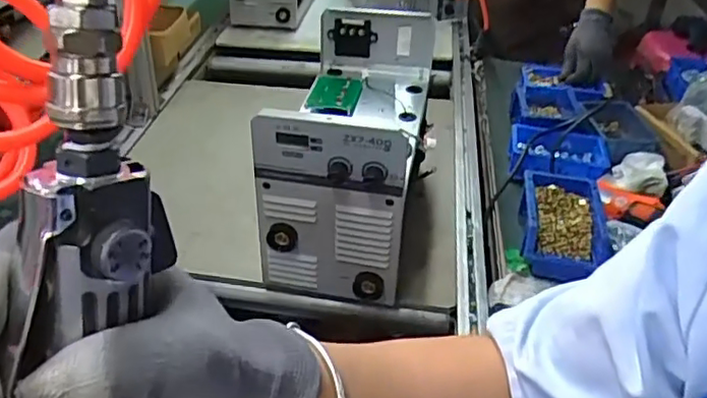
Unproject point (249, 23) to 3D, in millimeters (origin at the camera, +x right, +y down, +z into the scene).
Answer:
(-288, -485, 1676)

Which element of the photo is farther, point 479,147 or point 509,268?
point 479,147

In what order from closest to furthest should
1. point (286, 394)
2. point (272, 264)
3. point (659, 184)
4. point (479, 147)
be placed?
point (286, 394) < point (272, 264) < point (659, 184) < point (479, 147)

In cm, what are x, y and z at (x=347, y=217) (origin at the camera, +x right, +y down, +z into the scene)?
(-0.9, 2.2, 75.1)

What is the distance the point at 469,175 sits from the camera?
3.588ft

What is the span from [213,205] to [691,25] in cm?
199.2

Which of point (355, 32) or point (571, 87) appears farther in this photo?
point (571, 87)

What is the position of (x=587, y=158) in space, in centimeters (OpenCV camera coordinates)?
(38.5, -6.9, 107.2)

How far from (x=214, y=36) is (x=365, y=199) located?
3.588ft

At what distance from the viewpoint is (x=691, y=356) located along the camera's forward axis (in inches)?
10.69

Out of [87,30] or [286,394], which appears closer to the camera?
[87,30]

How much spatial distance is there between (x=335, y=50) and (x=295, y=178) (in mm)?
364

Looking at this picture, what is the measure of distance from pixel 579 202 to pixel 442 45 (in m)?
0.721

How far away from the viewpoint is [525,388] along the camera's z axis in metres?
0.345

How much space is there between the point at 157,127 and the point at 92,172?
110.0cm

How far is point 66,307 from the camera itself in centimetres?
19.1

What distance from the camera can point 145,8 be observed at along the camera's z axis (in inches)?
9.76

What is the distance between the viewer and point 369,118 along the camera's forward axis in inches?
35.58

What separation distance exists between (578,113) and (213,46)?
36.47 inches

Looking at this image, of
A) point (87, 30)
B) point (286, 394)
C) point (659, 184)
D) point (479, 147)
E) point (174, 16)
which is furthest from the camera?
point (174, 16)

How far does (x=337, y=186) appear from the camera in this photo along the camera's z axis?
0.722 metres

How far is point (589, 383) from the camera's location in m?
0.322

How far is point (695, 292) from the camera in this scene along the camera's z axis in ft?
0.881
